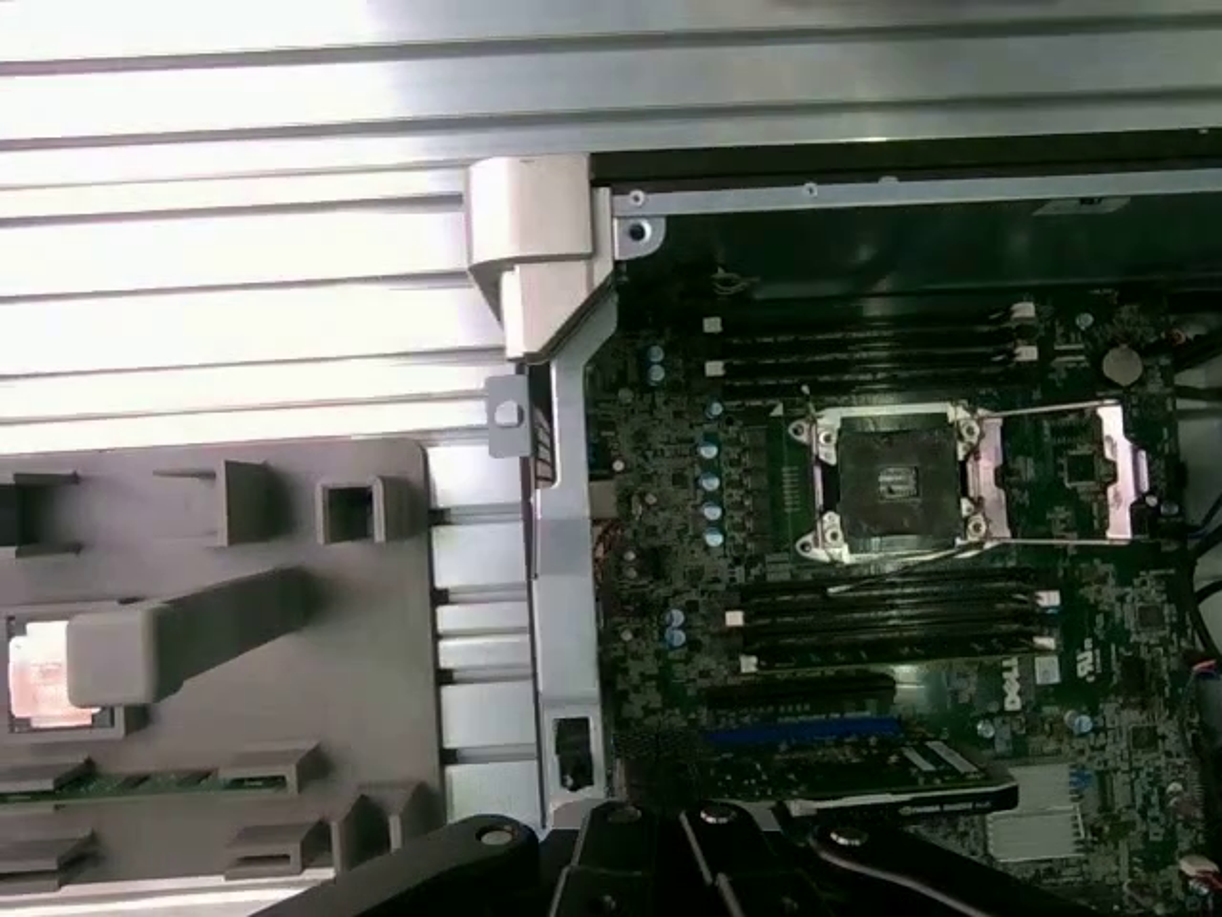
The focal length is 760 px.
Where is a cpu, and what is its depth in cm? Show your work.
Pixel: (39, 675)
Edge pixels: (54, 621), (54, 728)
Apparent size = 728 - 621 = 107 px
Actual size ≈ 5.1 cm
Distance from the camera = focal length · actual size / apparent size = 760 · 5.1 / 107 = 36.2 cm
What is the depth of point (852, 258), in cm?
30.0
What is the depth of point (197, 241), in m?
0.38
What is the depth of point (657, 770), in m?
0.35
